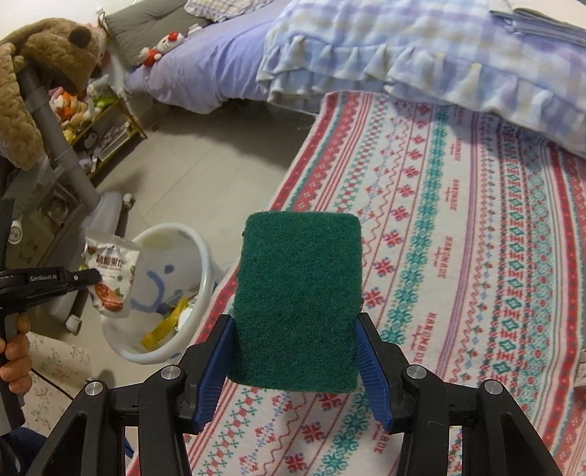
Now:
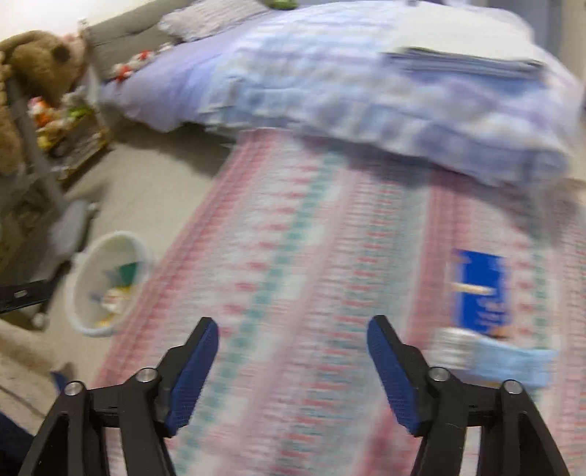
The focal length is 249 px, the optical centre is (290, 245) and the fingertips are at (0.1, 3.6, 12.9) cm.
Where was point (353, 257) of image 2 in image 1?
[497, 252]
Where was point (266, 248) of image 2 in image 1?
[391, 242]
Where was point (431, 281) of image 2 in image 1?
[576, 280]
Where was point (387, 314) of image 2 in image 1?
[539, 323]
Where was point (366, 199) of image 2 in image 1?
[493, 178]
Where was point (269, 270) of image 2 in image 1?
[402, 273]
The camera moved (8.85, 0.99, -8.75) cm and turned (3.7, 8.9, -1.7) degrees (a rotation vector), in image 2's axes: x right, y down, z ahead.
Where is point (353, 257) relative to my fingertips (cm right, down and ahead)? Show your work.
In image 1: (497, 252)
Lens distortion: too large to triangulate
Depth by eye ≈ 28.1 cm
Right of the camera ≈ 7.3 cm
Down from the camera ≈ 1.4 cm
Offset = (right, down, depth) - fingertips = (7.3, 1.4, 28.1) - (0.1, 3.6, 12.9) = (7.2, -2.2, 15.2) cm
Would closing now pinch that exact spot? no
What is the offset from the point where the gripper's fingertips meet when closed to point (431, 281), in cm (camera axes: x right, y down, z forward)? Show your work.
In image 1: (576, 280)
Lens distortion: too large to triangulate
Depth by eye ≈ 24.2 cm
Right of the camera ≈ 15.5 cm
Down from the camera ≈ 4.0 cm
Offset = (right, down, depth) - fingertips = (15.5, 4.0, 24.2) - (0.1, 3.6, 12.9) = (15.4, 0.4, 11.3) cm
Would closing now pinch that exact spot? no
